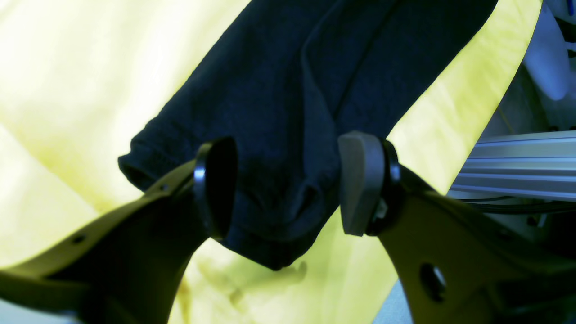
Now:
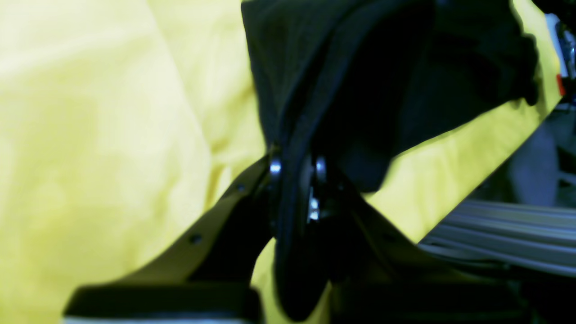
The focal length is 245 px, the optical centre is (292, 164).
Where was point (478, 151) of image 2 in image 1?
[479, 86]
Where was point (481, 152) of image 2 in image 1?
[483, 84]
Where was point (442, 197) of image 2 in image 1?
[448, 159]
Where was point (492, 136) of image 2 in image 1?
[493, 58]
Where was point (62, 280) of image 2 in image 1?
out of view
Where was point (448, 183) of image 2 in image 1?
[451, 141]
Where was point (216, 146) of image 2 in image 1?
hidden
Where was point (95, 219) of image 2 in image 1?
out of view
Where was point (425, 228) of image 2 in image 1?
hidden
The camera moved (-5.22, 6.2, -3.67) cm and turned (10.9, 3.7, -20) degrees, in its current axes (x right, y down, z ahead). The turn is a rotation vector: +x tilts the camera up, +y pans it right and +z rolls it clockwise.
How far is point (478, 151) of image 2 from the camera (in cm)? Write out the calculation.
Match in image 1: (479, 86)
Lens distortion: small
Corrected for the turn = (479, 86) rotated by (-10.9, -3.7, 20) degrees = (459, 197)
Disparity in y = 197 - 151 = 46 px
Pixels from centre = 197 - 164 = 33 px
Depth = (focal length * move down - pixels from centre * move ahead) / disparity = (245 * 6.2 - 33 * (-3.67)) / 46 = (1519 - (-121.11)) / 46 = 1640.11 / 46 = 35.7 cm
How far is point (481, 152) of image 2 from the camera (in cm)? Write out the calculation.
Match in image 1: (483, 84)
Lens distortion: small
Corrected for the turn = (483, 84) rotated by (-10.9, -3.7, 20) degrees = (463, 197)
Disparity in y = 197 - 152 = 45 px
Pixels from centre = 197 - 164 = 33 px
Depth = (focal length * move down - pixels from centre * move ahead) / disparity = (245 * 6.2 - 33 * (-3.67)) / 45 = (1519 - (-121.11)) / 45 = 1640.11 / 45 = 36.4 cm
